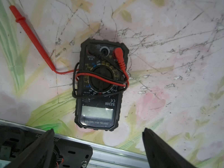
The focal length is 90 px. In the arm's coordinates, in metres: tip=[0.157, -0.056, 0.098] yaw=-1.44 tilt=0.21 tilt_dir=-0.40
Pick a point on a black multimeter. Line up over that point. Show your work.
Black multimeter: pixel (100, 85)
Where the gripper would land: (96, 111)
Error right in the image ~ 0.007 m
Error up in the image ~ 0.034 m
Image right, in the arm's axes = (cos(yaw), sin(yaw)) = (cos(-1.44), sin(-1.44)) = (0.130, -0.991)
Image up, in the arm's axes = (-sin(yaw), cos(yaw)) = (0.991, 0.130)
Move = error right * image right + error up * image up = 0.007 * (0.130, -0.991) + 0.034 * (0.991, 0.130) = (0.035, -0.003) m
New position = tip + move = (0.157, -0.056) + (0.035, -0.003) = (0.192, -0.059) m
Length of the move = sqrt(0.035**2 + (-0.003)**2) = 0.035 m
Lined up already (within 0.02 m)? 0.035 >= 0.02, so no
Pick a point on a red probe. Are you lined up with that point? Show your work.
Red probe: pixel (32, 36)
Where the gripper would land: (96, 111)
Error right in the image ~ -0.087 m
Error up in the image ~ 0.095 m
Image right, in the arm's axes = (cos(yaw), sin(yaw)) = (cos(-1.44), sin(-1.44)) = (0.130, -0.991)
Image up, in the arm's axes = (-sin(yaw), cos(yaw)) = (0.991, 0.130)
Move = error right * image right + error up * image up = -0.087 * (0.130, -0.991) + 0.095 * (0.991, 0.130) = (0.083, 0.099) m
New position = tip + move = (0.157, -0.056) + (0.083, 0.099) = (0.240, 0.043) m
Length of the move = sqrt(0.083**2 + 0.099**2) = 0.129 m
Lined up (within 0.02 m)? 0.129 >= 0.02, so no
